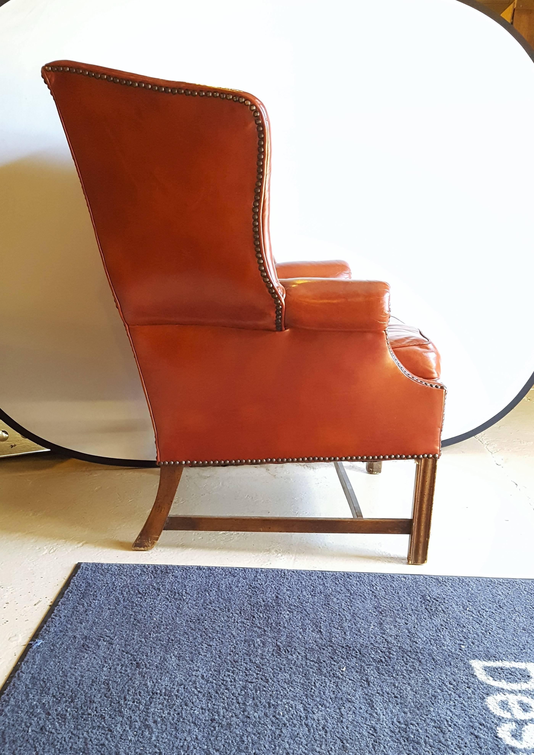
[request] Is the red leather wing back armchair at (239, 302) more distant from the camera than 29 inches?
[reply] Yes
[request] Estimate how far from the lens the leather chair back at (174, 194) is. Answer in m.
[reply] About 1.543 meters.
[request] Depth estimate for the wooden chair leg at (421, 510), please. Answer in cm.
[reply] Around 180.7 centimeters.
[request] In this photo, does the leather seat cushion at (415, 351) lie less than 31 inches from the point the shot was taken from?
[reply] No
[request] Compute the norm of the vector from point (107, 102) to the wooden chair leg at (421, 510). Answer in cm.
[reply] About 109.9 centimeters apart.
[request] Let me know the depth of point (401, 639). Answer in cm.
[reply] The depth is 154.7 centimeters.
